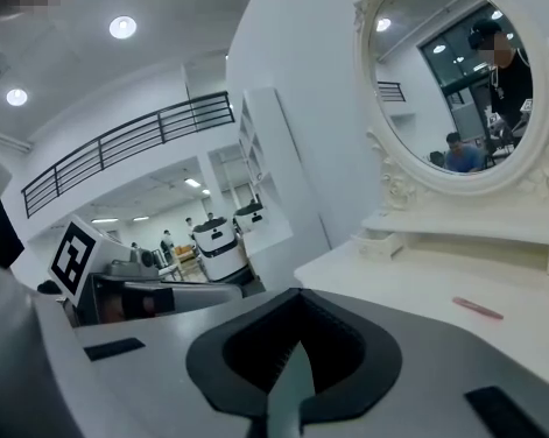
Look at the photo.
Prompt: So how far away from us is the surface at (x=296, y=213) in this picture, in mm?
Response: 1268mm.

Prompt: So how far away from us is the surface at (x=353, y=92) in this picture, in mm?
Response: 529mm.

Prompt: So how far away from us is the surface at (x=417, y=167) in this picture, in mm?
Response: 404mm.

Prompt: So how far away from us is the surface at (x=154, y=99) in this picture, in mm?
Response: 3106mm.

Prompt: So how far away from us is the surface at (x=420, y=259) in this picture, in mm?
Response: 391mm.

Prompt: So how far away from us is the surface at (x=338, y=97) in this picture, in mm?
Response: 624mm.

